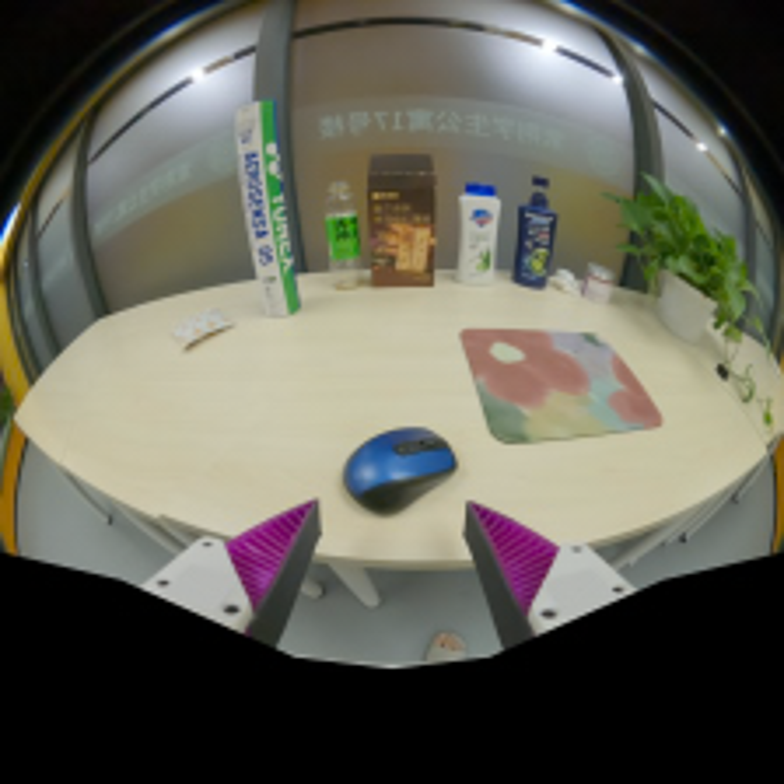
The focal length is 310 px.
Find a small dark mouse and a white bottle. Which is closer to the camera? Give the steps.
Small dark mouse: at (390, 470), depth ~ 21.6 cm
White bottle: at (481, 208), depth ~ 45.8 cm
Comparison: 21.6 < 45.8
Closer to the camera: small dark mouse
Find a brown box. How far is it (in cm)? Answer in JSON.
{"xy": [400, 190], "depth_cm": 43.4}
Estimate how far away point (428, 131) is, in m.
0.500
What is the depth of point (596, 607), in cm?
5.4
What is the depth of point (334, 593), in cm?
78.5
